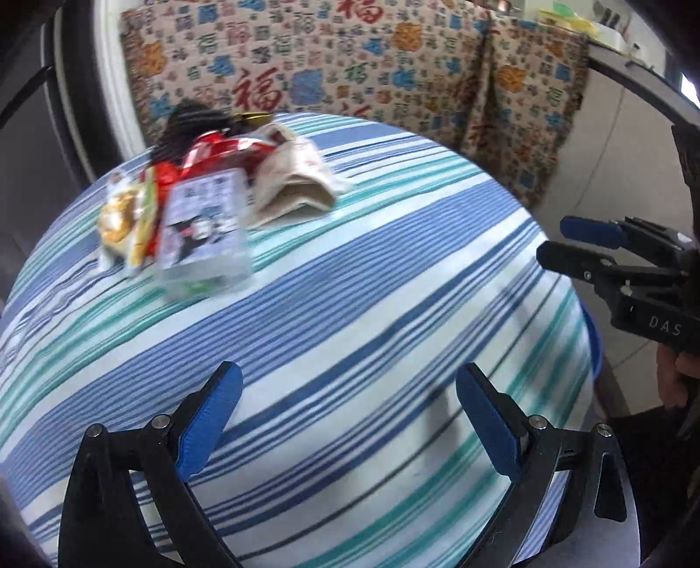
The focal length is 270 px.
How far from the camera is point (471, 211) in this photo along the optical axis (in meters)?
0.233

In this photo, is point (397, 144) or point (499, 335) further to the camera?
point (397, 144)

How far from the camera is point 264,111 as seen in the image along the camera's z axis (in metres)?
0.529

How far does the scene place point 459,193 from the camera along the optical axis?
0.825 feet

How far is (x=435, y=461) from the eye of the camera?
0.346 ft

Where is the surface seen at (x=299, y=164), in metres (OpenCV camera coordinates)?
(-0.036, -0.093, 0.186)

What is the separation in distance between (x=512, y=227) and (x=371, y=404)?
0.214 meters

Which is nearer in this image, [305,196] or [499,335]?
[499,335]

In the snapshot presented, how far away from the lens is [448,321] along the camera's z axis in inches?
6.12

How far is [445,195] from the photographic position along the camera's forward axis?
0.804ft

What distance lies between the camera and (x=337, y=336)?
147 millimetres

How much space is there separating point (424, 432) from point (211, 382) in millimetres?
100

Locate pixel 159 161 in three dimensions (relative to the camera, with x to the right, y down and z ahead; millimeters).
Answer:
(-171, -116, 181)

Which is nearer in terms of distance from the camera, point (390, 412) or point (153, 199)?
point (390, 412)

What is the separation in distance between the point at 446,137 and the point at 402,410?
89.7 cm

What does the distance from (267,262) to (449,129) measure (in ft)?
2.780

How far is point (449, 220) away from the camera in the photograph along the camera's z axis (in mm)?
219

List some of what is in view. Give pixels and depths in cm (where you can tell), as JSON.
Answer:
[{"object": "crumpled beige bag", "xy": [293, 184], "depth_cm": 17.8}, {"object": "clear printed packet", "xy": [204, 227]}, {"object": "striped table", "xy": [372, 306], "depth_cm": 16.0}, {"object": "yellow packet", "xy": [125, 219], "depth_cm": 16.1}, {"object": "red wrapper", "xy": [219, 151], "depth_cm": 18.8}, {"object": "patterned cloth", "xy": [350, 66], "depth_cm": 49.8}]
